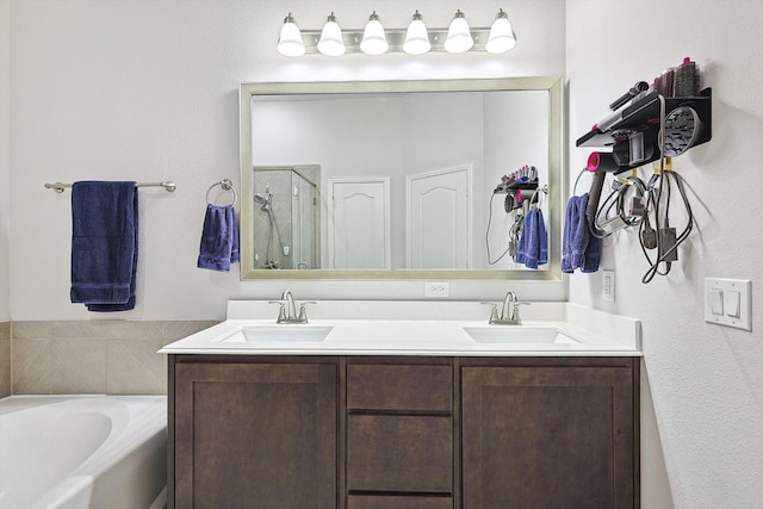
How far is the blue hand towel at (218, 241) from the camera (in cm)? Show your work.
Opposite edges: (226, 205), (217, 271)
Actual size: about 30.4 cm
Apparent size = sqrt((226 - 217)^2 + (271 - 205)^2) = 67 px
Focal length: about 440 px
Distance from the camera = focal length * actual size / apparent size = 440 * 30.4 / 67 = 199.6 cm
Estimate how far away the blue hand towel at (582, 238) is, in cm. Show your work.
Opposite edges: (585, 192), (581, 272)
Actual size: about 30.5 cm
Apparent size = sqrt((585 - 581)^2 + (272 - 192)^2) = 80 px
Distance from the camera = focal length * actual size / apparent size = 440 * 30.5 / 80 = 167.8 cm
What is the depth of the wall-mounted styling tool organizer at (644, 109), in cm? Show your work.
Opposite edges: (587, 159), (711, 95)
Actual size: about 36.1 cm
Apparent size = sqrt((711 - 587)^2 + (159 - 95)^2) = 140 px
Distance from the camera = focal length * actual size / apparent size = 440 * 36.1 / 140 = 113.5 cm
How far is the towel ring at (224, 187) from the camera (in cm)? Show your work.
Opposite edges: (205, 193), (237, 193)
Actual size: about 15.0 cm
Apparent size = 237 - 205 = 32 px
Distance from the camera = focal length * actual size / apparent size = 440 * 15.0 / 32 = 206.2 cm
